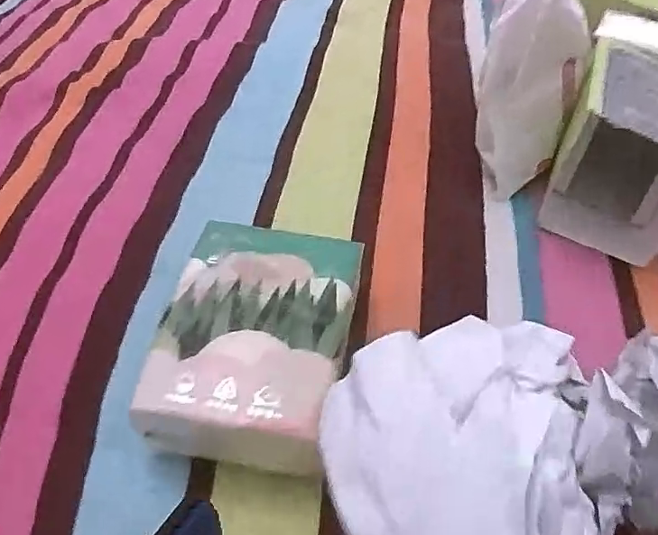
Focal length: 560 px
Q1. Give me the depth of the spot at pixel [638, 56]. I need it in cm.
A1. 20.2

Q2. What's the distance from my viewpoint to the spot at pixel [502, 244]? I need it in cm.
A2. 20.0

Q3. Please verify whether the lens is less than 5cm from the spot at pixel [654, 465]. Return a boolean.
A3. False

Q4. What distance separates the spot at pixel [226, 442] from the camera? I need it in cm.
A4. 13.2

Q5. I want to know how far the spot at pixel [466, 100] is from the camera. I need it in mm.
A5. 265

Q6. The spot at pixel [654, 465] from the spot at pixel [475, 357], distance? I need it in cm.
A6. 5.7

